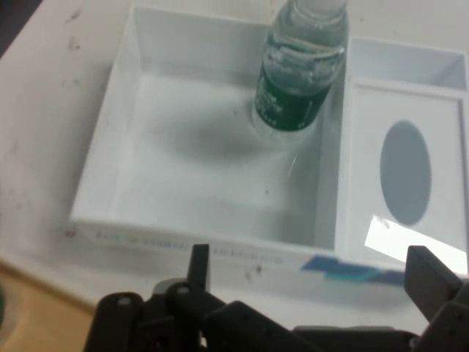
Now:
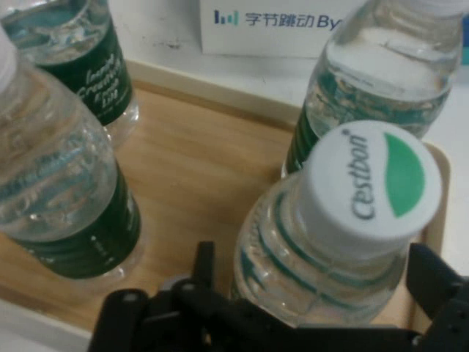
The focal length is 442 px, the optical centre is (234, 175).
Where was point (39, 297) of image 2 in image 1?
out of view
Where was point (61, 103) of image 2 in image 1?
out of view
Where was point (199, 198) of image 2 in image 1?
out of view
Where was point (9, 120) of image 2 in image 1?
out of view
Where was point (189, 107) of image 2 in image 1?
[75, 309]
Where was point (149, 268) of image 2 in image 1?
out of view
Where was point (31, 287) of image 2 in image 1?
out of view
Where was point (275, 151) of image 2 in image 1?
out of view
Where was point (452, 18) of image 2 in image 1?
out of view
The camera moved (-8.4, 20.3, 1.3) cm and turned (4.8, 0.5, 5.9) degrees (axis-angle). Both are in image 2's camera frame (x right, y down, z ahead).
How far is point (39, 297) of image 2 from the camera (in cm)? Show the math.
In image 1: out of view, so can't triangulate
Depth by eye ~ 27.4 cm
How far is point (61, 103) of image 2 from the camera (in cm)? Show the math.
In image 1: out of view, so can't triangulate
Depth by eye ~ 15.8 cm
